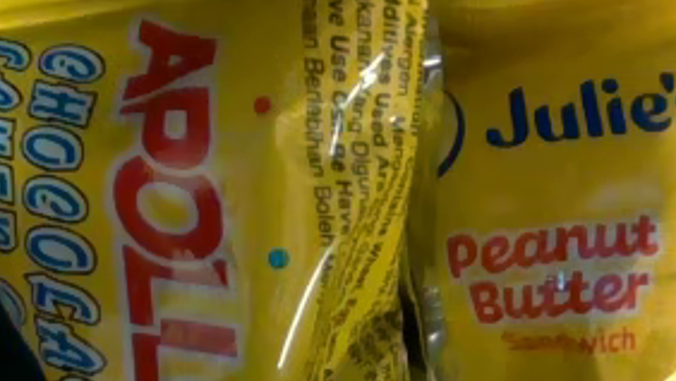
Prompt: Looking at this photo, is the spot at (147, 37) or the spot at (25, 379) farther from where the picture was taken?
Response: the spot at (25, 379)

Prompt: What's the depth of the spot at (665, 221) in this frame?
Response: roughly 79 millimetres

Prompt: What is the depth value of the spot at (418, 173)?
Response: roughly 83 millimetres

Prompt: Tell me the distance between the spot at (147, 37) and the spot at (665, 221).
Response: roughly 55 millimetres

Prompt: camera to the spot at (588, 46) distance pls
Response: roughly 85 millimetres

